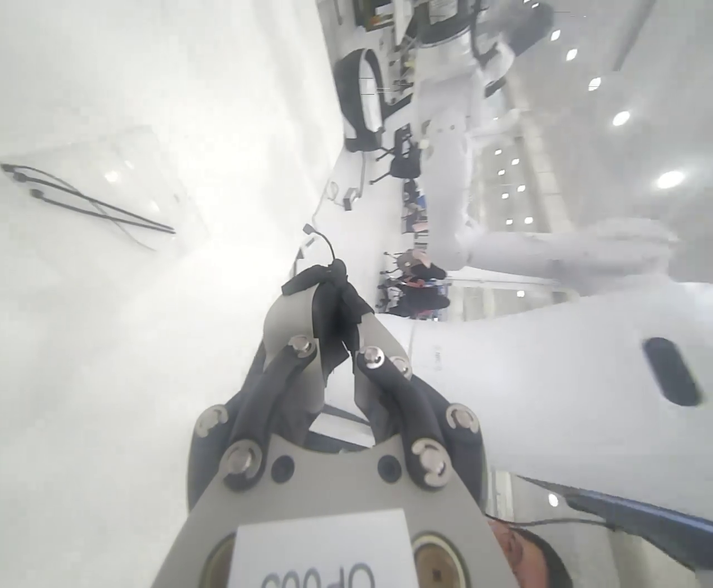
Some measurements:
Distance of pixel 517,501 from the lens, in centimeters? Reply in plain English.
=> The image puts pixel 517,501 at a depth of 299.3 centimetres.
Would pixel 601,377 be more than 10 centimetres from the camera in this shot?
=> Yes
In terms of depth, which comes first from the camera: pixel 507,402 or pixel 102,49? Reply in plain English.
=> Looking at pixel 507,402 and pixel 102,49, what sits nearer the lens is pixel 102,49.
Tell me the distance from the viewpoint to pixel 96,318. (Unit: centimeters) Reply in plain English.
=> The estimated depth of pixel 96,318 from the camera is 19.2 centimetres.
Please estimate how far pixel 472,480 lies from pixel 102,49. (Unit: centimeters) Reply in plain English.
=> Straight-line distance, pixel 472,480 to pixel 102,49: 33.9 centimetres.
